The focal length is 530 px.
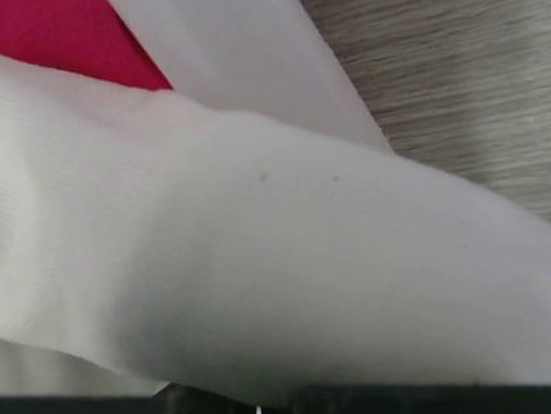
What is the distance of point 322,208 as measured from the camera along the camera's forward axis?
0.273ft

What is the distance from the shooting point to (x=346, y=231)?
81 mm

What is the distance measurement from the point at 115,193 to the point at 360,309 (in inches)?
1.77

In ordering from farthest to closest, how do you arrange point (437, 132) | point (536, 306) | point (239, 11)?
point (437, 132) > point (239, 11) > point (536, 306)

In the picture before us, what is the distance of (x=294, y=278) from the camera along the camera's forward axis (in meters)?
0.079

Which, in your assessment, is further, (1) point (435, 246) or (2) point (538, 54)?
(2) point (538, 54)

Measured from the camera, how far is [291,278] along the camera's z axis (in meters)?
0.079

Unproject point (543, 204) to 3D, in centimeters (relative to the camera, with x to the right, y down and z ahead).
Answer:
(8.3, -0.1, 16.3)

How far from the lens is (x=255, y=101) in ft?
0.444

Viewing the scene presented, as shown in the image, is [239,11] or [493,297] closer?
[493,297]

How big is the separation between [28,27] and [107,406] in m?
0.136

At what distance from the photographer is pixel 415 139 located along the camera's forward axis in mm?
163

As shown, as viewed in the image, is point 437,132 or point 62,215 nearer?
point 62,215

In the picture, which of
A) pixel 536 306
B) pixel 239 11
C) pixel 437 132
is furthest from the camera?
pixel 437 132

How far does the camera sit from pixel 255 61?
0.135m

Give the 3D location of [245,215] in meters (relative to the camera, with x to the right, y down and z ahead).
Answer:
(-0.005, 0.001, 0.084)

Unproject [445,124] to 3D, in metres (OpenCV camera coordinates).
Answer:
(0.050, -0.024, 0.158)

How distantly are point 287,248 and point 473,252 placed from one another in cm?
2.8

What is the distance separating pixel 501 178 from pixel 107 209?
122 millimetres

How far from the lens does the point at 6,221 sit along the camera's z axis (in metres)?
0.096

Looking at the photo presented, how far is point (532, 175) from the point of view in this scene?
0.160 meters

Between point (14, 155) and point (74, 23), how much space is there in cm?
5.9

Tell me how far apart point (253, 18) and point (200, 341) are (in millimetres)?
86
